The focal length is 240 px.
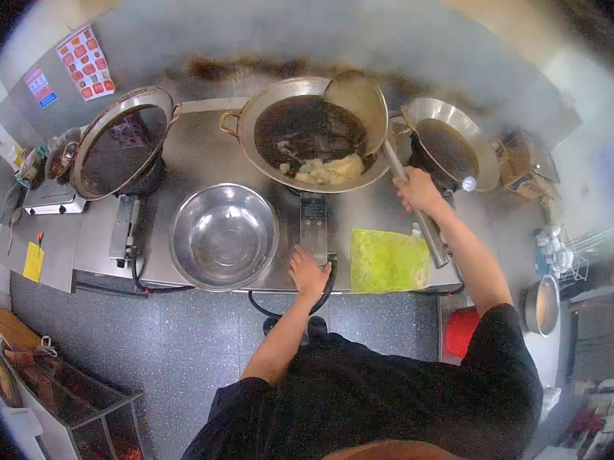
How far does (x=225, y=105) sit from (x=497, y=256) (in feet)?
4.91

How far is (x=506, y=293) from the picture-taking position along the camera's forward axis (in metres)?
0.32

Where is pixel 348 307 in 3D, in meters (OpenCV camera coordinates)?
(0.286, 0.533, 1.539)

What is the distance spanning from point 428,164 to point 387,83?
14.89 inches

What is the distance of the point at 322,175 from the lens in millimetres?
641

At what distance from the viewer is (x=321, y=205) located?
77.0 cm

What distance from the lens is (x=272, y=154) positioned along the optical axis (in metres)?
0.64

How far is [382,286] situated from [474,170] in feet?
2.00

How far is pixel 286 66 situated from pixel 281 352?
92.4 cm

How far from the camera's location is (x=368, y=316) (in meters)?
1.52

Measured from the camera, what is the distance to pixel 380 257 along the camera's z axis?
0.81m

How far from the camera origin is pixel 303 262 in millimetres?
669

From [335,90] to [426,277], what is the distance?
0.76 m

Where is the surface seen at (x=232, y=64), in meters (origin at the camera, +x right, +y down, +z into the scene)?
(-0.316, -0.700, 0.784)

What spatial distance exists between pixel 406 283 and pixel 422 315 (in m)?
1.05

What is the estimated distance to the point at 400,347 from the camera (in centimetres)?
144.4

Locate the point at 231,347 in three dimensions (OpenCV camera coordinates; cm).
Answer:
(-49.6, 76.5, 134.6)

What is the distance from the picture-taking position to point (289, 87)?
70.3 centimetres
